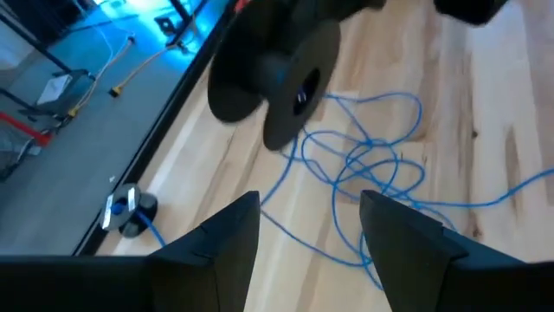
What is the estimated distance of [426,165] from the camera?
0.287 meters

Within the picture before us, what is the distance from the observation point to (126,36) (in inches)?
128.48

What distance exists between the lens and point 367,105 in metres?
0.357

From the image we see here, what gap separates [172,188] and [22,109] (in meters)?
3.294

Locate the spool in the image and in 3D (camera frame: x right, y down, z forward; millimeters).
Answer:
(277, 79), at (-1, -35, 123)

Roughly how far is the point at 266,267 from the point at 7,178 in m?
3.165

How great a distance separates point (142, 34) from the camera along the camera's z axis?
3.137 m

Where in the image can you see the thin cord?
(372,156)

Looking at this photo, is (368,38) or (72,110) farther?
(72,110)

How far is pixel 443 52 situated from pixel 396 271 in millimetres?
373

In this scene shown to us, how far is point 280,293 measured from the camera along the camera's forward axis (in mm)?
272

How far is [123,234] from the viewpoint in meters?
0.386

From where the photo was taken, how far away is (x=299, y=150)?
1.174 feet

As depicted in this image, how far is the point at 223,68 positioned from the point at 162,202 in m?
0.317

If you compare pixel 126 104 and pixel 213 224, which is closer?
pixel 213 224

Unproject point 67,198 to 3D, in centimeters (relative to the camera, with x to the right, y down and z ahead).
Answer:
(-146.7, 26.9, 191.6)

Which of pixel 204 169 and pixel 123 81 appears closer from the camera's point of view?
pixel 204 169

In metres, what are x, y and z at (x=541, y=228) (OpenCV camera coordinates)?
(0.212, 0.056, 0.225)

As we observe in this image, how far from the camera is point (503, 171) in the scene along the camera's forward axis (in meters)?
0.258
